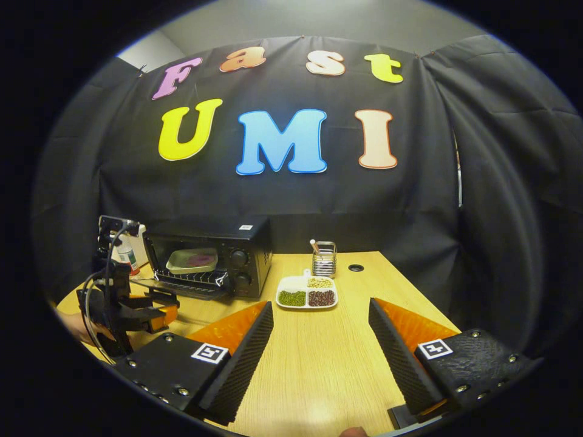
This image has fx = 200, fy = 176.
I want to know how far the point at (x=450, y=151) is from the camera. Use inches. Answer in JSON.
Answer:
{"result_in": 24.1}
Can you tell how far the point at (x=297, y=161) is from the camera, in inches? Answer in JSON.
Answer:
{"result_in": 27.8}
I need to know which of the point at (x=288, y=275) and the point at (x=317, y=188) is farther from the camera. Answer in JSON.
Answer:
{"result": "point at (x=317, y=188)"}
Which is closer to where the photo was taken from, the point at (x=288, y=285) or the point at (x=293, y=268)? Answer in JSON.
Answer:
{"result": "point at (x=288, y=285)"}
